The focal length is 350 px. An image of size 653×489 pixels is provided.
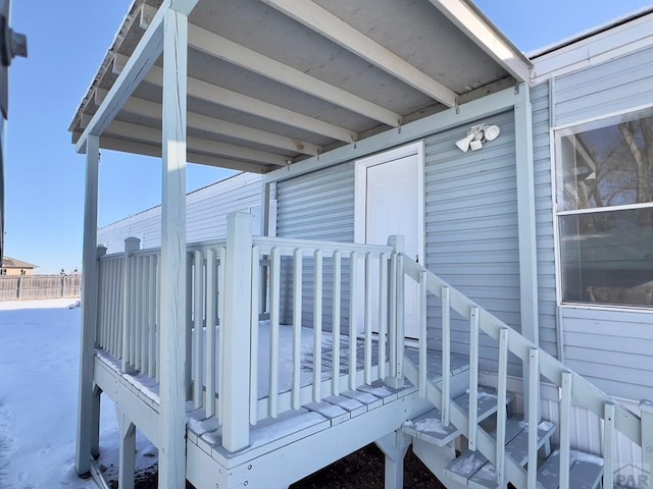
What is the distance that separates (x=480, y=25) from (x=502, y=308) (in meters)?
2.14

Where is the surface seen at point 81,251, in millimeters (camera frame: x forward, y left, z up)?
(3348, 2347, -63)

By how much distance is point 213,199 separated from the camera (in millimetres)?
8031

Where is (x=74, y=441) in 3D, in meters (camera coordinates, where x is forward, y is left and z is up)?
(3.51, 2.52, -1.98)

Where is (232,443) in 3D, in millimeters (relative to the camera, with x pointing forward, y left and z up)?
(1523, 411, -868)

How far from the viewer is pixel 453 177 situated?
3.31m

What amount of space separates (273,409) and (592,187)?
8.70ft

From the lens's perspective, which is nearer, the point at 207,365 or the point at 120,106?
the point at 207,365

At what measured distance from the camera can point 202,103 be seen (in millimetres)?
3242

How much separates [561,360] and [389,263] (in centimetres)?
151

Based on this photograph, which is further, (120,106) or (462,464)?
(120,106)

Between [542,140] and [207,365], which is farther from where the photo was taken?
[542,140]

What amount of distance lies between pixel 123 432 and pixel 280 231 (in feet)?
10.8

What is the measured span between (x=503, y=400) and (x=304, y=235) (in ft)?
11.1

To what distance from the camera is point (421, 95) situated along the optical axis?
3.27m

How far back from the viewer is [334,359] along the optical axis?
6.68 ft

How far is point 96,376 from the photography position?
3.19 m

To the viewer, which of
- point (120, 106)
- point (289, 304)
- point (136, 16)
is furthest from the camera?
point (289, 304)

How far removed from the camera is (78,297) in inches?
690

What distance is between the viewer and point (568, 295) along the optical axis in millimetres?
2617

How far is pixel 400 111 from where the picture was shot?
11.9ft

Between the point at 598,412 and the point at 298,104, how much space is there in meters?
3.22

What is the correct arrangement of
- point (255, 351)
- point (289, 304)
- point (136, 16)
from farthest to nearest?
point (289, 304) → point (136, 16) → point (255, 351)
